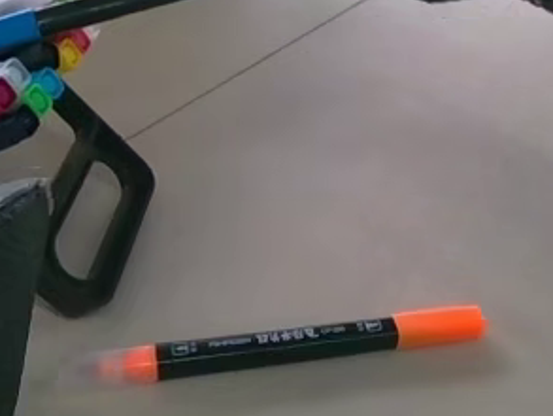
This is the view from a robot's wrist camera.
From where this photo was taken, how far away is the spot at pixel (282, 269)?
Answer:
The camera is 27.8 cm from the spot at pixel (282, 269).
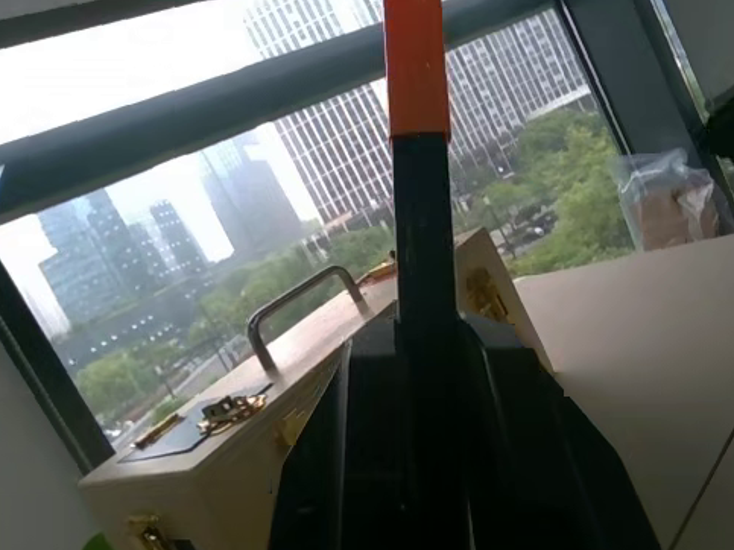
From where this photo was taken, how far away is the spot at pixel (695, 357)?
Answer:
The camera is 40.1 cm from the spot at pixel (695, 357).
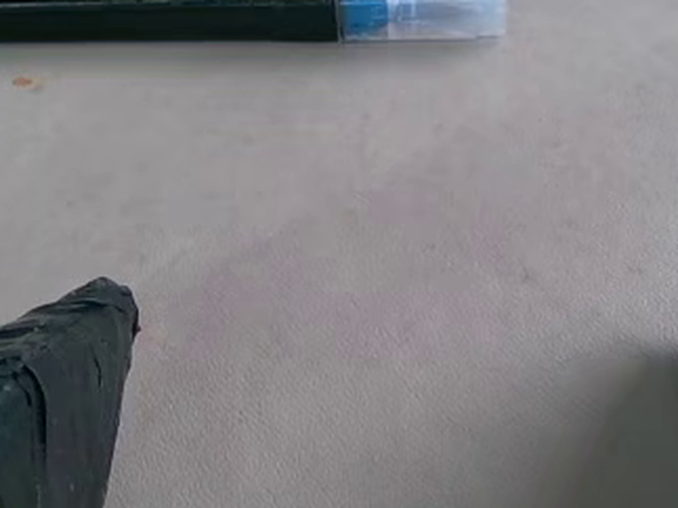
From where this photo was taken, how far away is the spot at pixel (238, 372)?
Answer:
The camera is 11.2 cm from the spot at pixel (238, 372).
